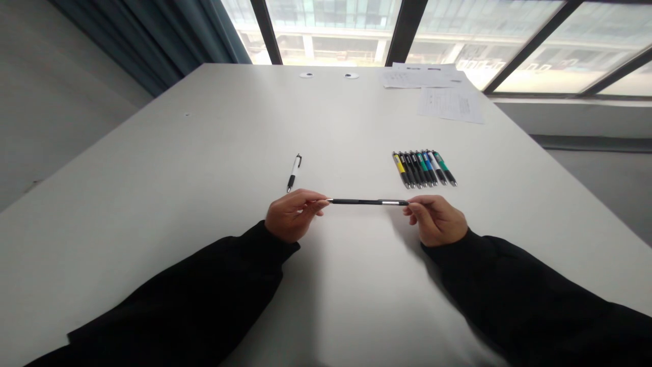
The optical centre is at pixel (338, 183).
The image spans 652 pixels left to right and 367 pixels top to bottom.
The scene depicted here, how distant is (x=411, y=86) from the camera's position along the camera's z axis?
64.8 cm

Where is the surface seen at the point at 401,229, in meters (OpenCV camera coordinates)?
(0.119, 0.117, 0.303)

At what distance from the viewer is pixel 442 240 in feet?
0.746

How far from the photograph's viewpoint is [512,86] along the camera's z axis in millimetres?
1429

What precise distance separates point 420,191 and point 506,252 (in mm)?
174

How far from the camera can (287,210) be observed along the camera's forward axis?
225mm

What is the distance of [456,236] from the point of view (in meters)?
0.221

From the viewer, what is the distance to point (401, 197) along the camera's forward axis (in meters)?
0.334

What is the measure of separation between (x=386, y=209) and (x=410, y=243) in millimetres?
89

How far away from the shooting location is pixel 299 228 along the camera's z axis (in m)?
0.233

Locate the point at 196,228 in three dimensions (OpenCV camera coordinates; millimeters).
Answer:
(-326, 137, 364)

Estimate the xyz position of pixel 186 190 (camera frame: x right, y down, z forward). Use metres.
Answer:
(-0.365, 0.024, 0.380)

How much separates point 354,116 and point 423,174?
34.5 cm

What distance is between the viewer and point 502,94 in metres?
1.329

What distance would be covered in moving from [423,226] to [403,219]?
0.235 feet

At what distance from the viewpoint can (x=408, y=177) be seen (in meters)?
0.371
